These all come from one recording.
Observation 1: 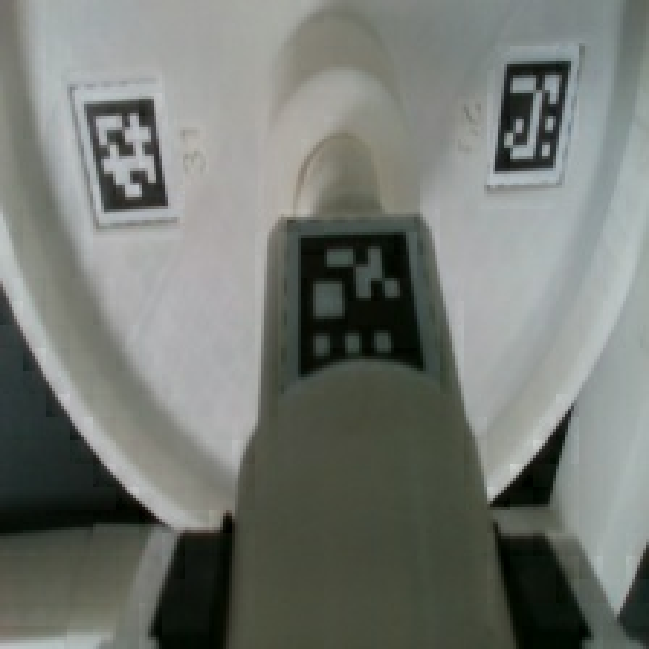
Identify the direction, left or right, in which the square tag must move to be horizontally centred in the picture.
Left
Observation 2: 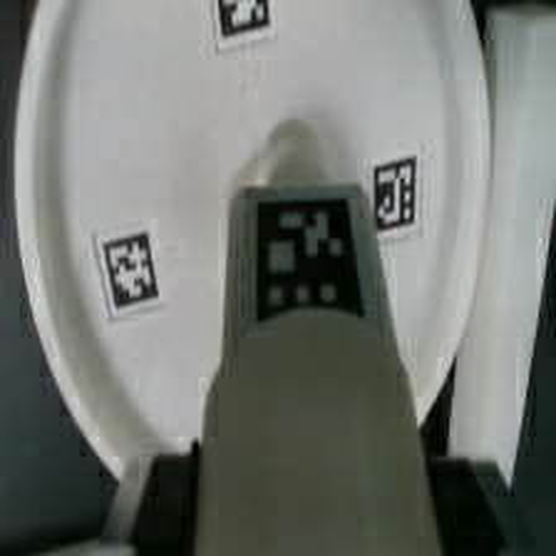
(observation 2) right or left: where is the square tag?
Left
